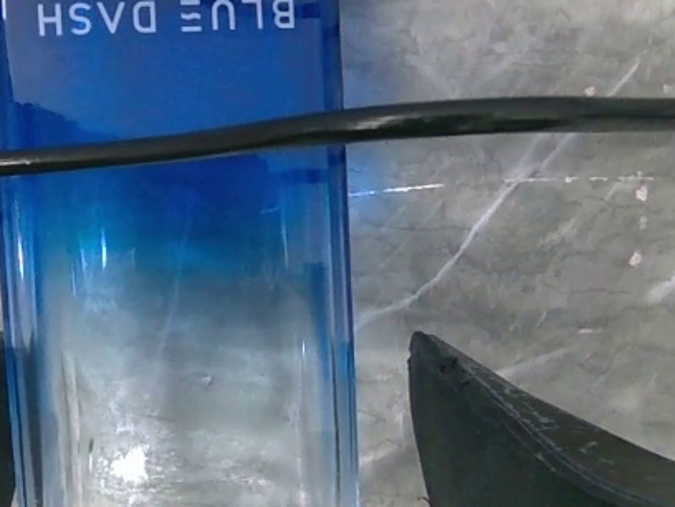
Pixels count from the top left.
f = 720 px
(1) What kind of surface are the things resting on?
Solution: A grey, marble-patterned surface with pale veins
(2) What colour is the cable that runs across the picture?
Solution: The cable is black.
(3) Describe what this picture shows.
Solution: A clear object that fades to blue and has upside-down "BLUE DASH" lettering lies on a grey veined surface, with a black cable across it and a dark, pointed piece at the lower right.
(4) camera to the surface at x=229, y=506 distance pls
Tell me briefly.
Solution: Roughly 12.1 cm.
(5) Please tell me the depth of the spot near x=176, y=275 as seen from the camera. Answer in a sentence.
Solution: That's 11.7 cm.
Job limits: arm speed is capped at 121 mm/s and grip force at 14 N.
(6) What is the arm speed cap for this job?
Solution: The arm speed is capped at 121 mm/s.
